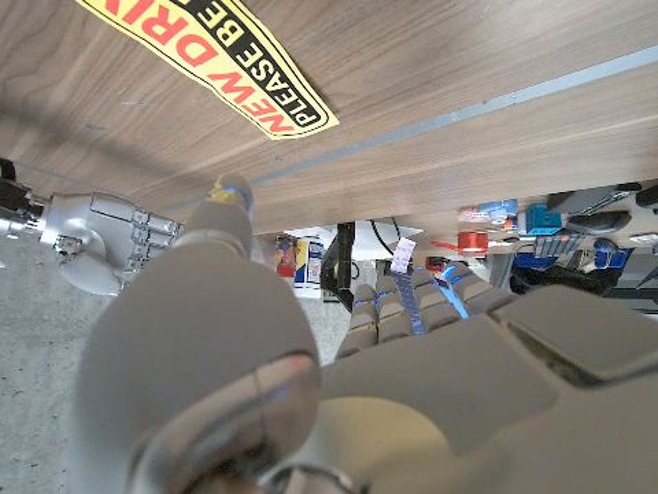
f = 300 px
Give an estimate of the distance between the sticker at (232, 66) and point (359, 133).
around 15.3cm
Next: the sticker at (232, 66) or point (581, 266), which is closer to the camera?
the sticker at (232, 66)
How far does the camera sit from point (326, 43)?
around 25.0cm
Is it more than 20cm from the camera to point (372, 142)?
yep
